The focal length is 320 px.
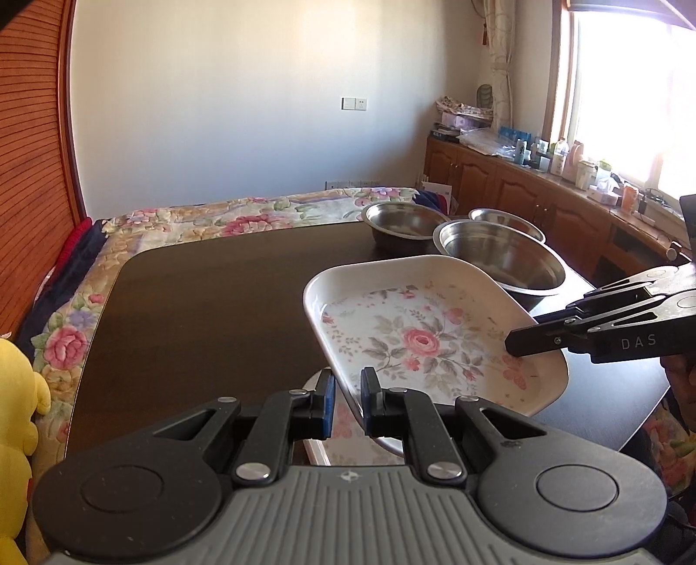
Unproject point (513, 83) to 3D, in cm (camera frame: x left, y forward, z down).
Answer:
(-104.4, 153.5, -142.2)

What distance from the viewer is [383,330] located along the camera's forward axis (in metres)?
0.192

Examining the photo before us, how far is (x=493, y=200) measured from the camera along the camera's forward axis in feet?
5.241

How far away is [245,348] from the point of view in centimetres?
26.8

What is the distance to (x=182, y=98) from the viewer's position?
1399mm

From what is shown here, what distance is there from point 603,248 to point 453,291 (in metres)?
1.249

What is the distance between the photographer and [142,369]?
235 millimetres

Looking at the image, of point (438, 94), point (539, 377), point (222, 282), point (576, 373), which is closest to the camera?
point (539, 377)

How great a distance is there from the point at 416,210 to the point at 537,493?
448 millimetres

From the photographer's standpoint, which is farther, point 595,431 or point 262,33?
point 262,33

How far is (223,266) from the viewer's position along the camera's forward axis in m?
0.370

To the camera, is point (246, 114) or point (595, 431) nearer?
point (595, 431)

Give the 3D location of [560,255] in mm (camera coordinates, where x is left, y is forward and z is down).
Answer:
(-943, 1232, -220)

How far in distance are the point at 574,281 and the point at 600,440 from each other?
0.927 ft

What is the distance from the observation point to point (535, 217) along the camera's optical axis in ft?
4.398

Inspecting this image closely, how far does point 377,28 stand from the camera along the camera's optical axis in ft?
4.848

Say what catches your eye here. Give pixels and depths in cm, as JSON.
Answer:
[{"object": "dark brown table", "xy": [209, 313], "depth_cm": 30.1}, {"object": "white rectangular floral-printed tray", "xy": [418, 330], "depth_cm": 19.6}]

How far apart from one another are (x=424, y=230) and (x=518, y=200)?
1.282 meters
